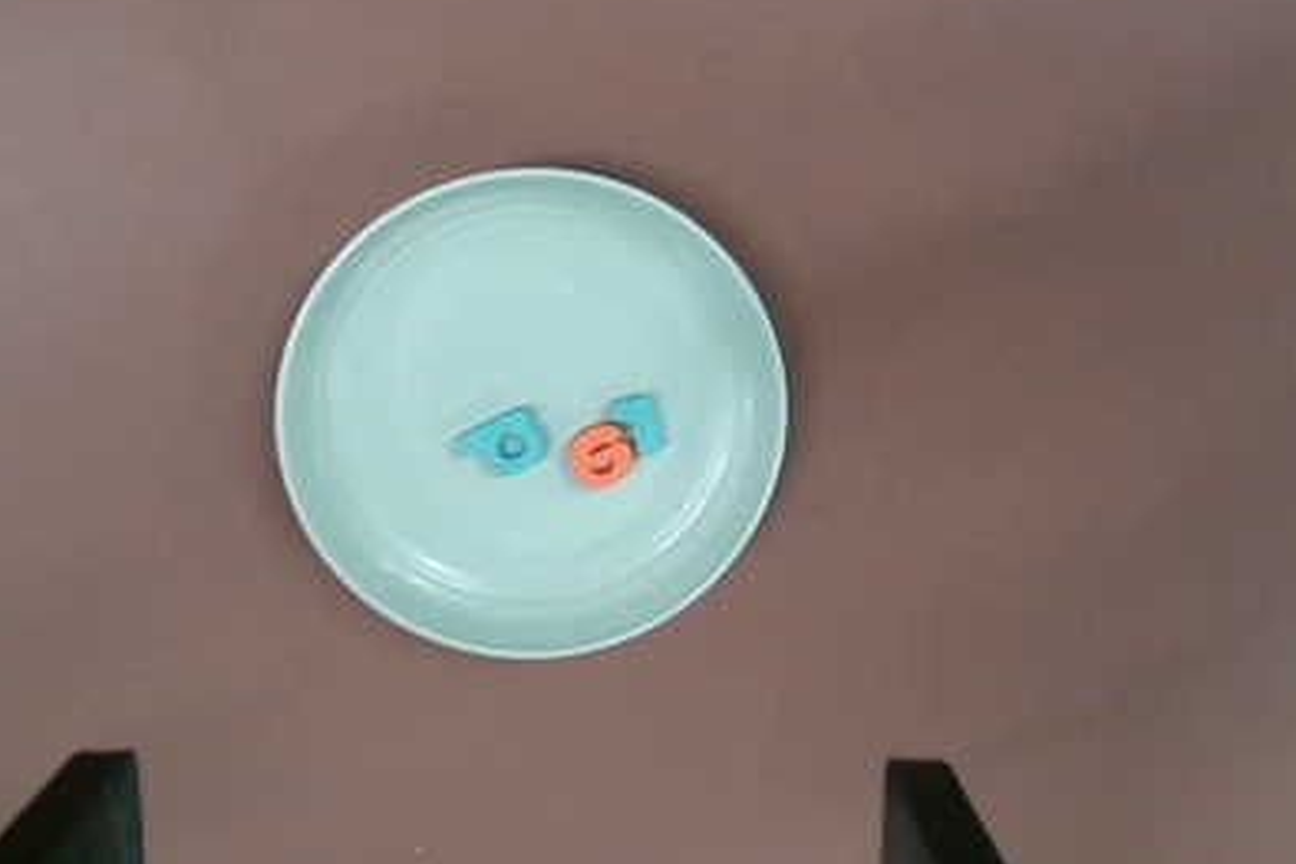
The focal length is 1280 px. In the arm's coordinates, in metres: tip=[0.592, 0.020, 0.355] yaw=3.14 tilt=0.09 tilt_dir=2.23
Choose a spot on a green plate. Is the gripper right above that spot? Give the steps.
Green plate: pixel (529, 377)
Where the gripper would land: (525, 314)
Gap right in the image: about 0.001 m
Gap up in the image: about -0.026 m
Image right, in the arm's axes = (cos(yaw), sin(yaw)) = (cos(3.14), sin(3.14)) = (-1.000, 0.002)
Image up, in the arm's axes = (-sin(yaw), cos(yaw)) = (-0.002, -1.000)
Move = gap right * image right + gap up * image up = 0.001 * (-1.000, 0.002) + (-0.026) * (-0.002, -1.000) = (-0.001, 0.026) m
Goal = tip + move = (0.592, 0.020) + (-0.001, 0.026) = (0.591, 0.046) m
Distance to move = sqrt((-0.001)^2 + 0.026^2) = 0.026 m
Lined up (within 0.02 m)? 0.026 >= 0.02, so no
